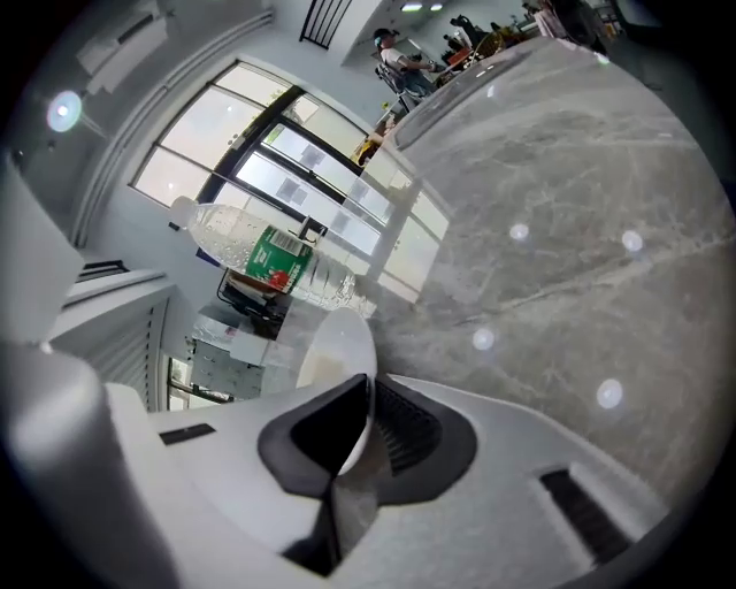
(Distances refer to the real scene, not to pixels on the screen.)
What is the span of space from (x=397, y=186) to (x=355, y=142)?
442.1 cm

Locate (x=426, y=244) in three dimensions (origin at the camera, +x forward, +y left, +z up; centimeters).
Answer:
(15.3, -5.2, 4.2)

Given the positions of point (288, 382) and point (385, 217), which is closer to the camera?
point (385, 217)

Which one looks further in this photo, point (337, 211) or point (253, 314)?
point (337, 211)

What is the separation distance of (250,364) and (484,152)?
3.414m

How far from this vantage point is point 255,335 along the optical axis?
7.916ft

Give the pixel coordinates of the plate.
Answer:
[334,344]

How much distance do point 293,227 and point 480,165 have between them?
3545 millimetres

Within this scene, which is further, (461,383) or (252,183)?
(252,183)

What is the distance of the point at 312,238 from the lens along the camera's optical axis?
325.3 cm

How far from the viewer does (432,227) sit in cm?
15.4

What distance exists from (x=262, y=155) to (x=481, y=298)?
417.6 cm

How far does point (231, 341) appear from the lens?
7.399 feet

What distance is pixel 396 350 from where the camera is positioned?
13.1 cm

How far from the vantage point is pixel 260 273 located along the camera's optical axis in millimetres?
159

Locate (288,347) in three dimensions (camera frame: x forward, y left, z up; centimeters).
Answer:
(38.0, 19.3, -13.7)

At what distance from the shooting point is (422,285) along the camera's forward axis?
0.137m

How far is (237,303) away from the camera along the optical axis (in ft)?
7.822
